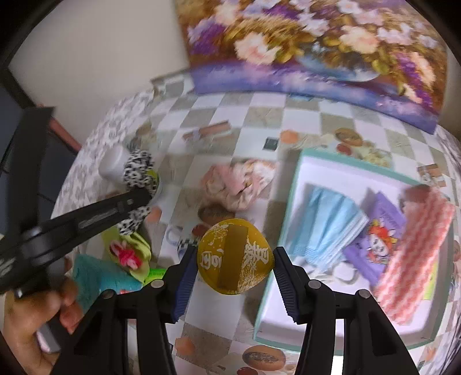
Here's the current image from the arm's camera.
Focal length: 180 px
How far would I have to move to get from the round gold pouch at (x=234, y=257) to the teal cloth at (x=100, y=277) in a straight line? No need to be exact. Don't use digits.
Six inches

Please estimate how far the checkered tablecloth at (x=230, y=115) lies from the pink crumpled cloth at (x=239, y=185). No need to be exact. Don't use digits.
Seven inches

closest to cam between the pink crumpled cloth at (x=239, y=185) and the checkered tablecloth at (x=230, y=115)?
The pink crumpled cloth

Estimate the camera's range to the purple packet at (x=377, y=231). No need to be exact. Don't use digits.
Six inches

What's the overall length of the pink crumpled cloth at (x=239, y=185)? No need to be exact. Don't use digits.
Three inches

